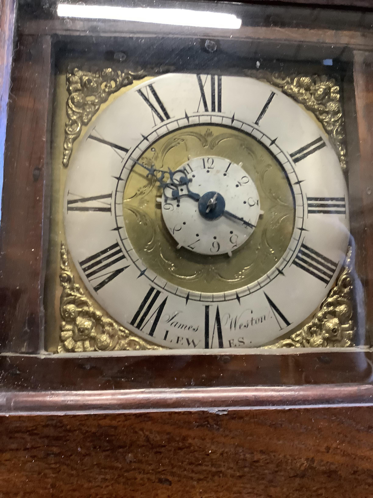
What does the subsidiary dial at pixel (211, 206) measure across? approximately 7.6 cm
Planning a pinch grasp on the clock dial at pixel (207, 211): how wide is it? approximately 23.2 cm
How far off is the clock dial at pixel (207, 211) from whoever took this picture? approximately 39.4 cm
For my lab report, what is the width of the clock hand at pixel (171, 181)? approximately 2.2 cm
How much is the distance from the ornate gilt corner ornament at pixel (88, 320) to the subsidiary dial at pixel (211, 206)? approximately 13.0 cm
Guess how far the ornate gilt corner ornament at pixel (88, 320) is from the lens. approximately 38.9 cm
At what distance from the camera does the clock hand at pixel (171, 181) appear? approximately 40.2 cm
